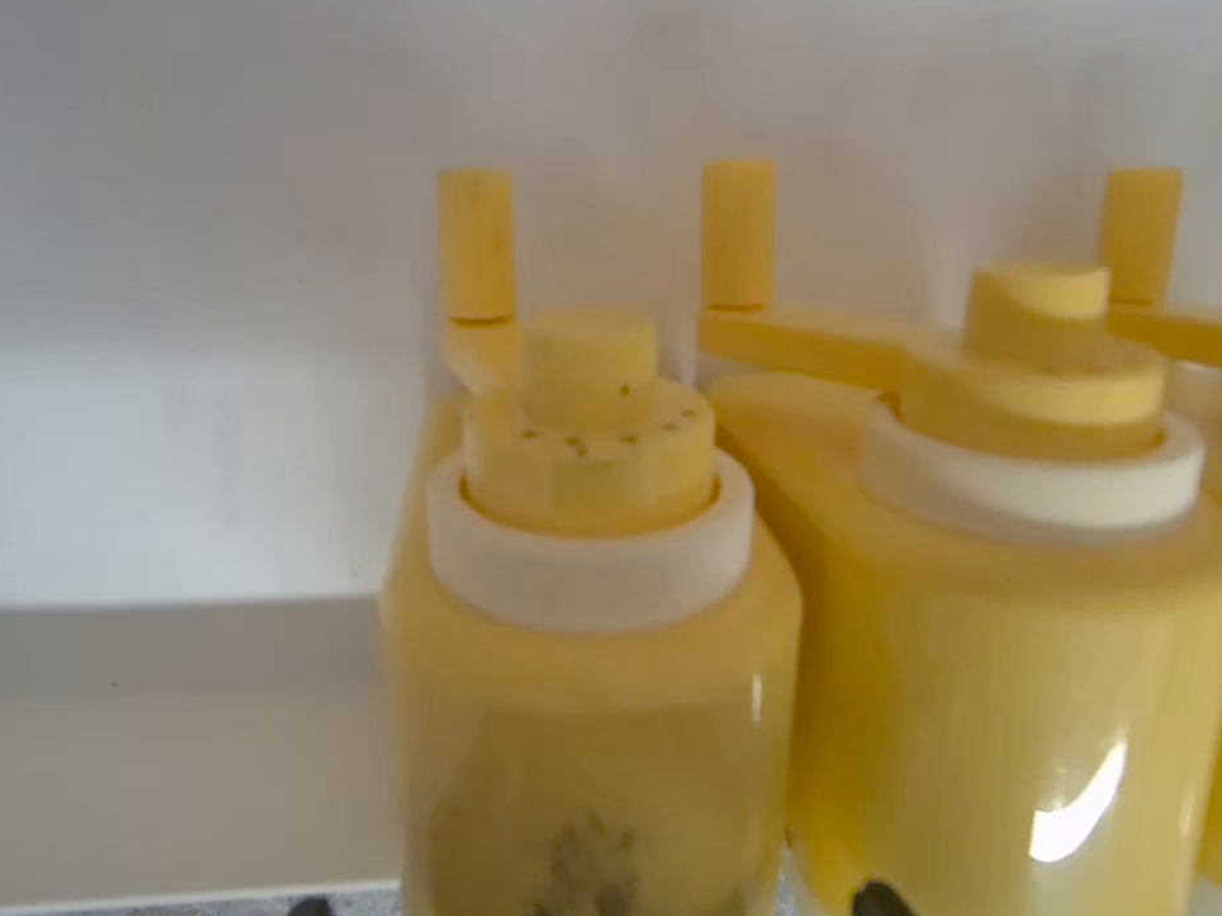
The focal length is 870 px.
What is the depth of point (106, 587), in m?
0.159
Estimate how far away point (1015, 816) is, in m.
0.090
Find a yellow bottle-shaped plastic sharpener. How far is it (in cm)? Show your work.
Pixel: (586, 590)
Edges: (386, 652), (791, 684)
Size in pixels = √((791 - 386)² + (684 - 652)²) = 406 px
Actual size ≈ 4.0 cm
Depth = focal length × actual size / size in pixels = 870 × 4.0 / 406 = 8.6 cm
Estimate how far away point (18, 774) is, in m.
0.146
